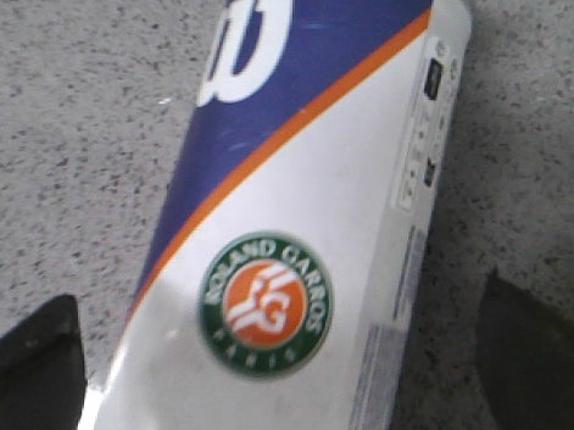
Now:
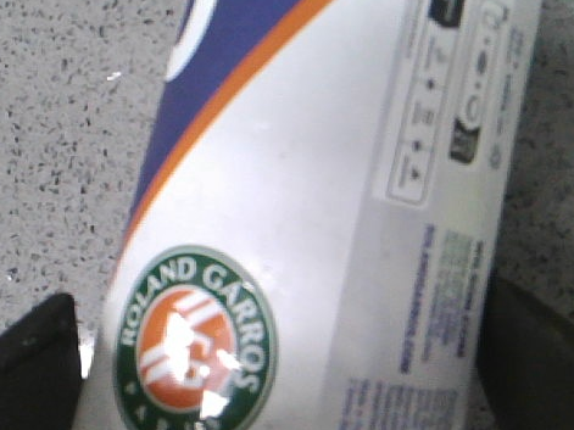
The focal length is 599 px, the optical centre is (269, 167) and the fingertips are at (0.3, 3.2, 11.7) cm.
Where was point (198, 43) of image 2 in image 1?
[265, 80]
